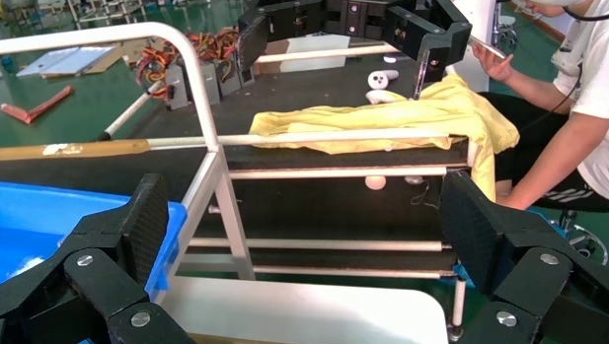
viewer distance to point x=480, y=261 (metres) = 0.13
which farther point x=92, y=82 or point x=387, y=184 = point x=92, y=82
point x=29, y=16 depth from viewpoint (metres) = 6.09
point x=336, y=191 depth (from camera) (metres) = 1.65
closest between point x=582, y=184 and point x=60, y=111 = point x=582, y=184
